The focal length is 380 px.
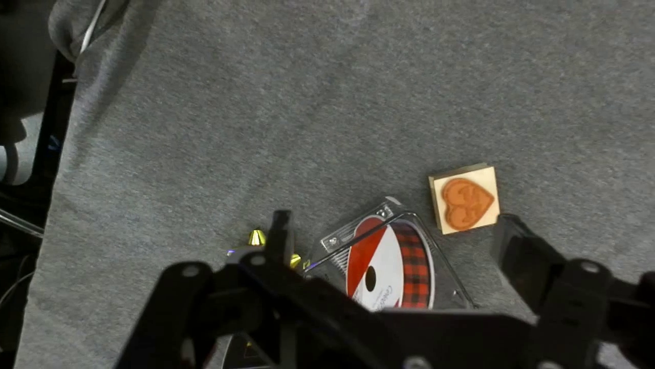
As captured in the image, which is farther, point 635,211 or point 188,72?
point 635,211

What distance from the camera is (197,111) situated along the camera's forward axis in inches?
12.78

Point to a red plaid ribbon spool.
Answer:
[384, 268]

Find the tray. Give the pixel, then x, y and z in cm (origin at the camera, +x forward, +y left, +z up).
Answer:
[332, 241], at (35.8, -0.5, -5.2)

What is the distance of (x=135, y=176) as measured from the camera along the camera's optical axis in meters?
0.342

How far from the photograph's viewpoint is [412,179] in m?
0.341

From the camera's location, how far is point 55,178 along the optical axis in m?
0.346

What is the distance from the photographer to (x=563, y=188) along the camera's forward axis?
13.53 inches

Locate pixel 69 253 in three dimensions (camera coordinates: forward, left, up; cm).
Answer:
(36.4, 25.0, -6.5)

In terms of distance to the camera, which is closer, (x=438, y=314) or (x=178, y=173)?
(x=438, y=314)

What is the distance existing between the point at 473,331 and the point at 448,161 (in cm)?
26.4

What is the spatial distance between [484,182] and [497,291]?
0.124 m

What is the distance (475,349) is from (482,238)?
0.296 metres

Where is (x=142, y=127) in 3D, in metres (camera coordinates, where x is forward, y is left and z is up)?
(0.328, 0.162, 0.052)

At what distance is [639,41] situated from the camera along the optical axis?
0.308 m

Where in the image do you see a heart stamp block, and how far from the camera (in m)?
(462, 200), 0.322 m

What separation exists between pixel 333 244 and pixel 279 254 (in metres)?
0.239

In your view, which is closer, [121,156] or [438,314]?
[438,314]

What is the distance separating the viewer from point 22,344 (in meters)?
0.395

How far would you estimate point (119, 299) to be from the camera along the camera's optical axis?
0.379 metres
